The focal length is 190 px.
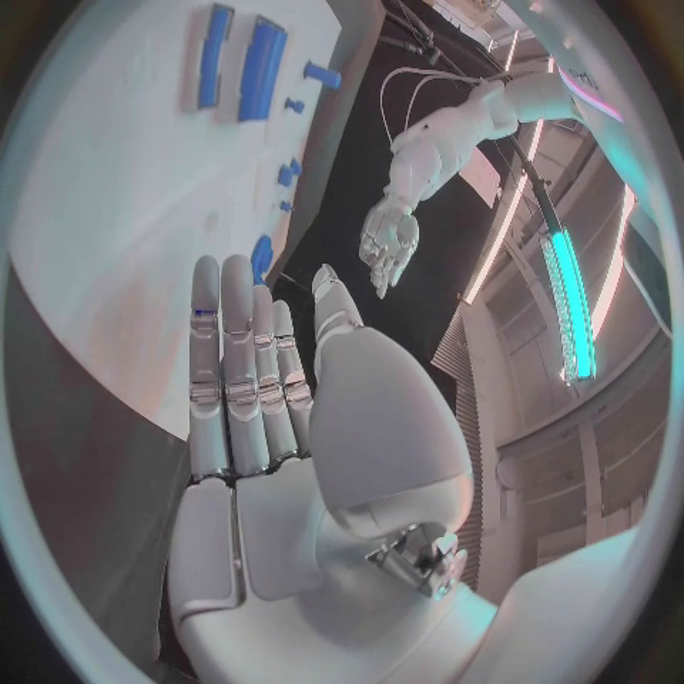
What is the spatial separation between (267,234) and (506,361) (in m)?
3.04

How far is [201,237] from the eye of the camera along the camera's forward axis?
0.452ft

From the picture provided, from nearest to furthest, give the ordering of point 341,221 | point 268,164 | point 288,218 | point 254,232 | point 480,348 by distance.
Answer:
1. point 268,164
2. point 254,232
3. point 288,218
4. point 341,221
5. point 480,348

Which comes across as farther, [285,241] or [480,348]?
[480,348]

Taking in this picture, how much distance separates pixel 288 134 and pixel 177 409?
320 mm

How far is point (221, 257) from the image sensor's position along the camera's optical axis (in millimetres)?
188

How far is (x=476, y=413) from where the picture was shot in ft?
4.74

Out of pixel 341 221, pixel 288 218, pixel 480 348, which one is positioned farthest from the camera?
pixel 480 348

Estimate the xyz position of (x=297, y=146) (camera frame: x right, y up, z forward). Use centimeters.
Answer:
(-6.1, 25.3, 24.4)

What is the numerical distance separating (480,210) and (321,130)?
1.08m

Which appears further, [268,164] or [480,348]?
[480,348]

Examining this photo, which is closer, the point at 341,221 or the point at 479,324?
the point at 341,221

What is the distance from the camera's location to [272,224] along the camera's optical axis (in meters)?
0.31

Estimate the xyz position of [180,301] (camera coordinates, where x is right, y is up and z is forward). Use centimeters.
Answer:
(-14.0, 2.9, 13.9)

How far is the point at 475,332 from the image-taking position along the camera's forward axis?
77.49 inches

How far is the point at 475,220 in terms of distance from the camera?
87.7cm

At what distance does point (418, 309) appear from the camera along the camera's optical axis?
3.683ft

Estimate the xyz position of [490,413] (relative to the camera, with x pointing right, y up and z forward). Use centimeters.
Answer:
(159.3, -59.6, 151.8)

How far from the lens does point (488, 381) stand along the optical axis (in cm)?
170.4

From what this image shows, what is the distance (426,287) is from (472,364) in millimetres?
1187

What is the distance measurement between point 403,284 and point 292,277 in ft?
2.13

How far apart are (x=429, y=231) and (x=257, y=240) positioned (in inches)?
39.52

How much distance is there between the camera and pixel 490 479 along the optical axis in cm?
118.9
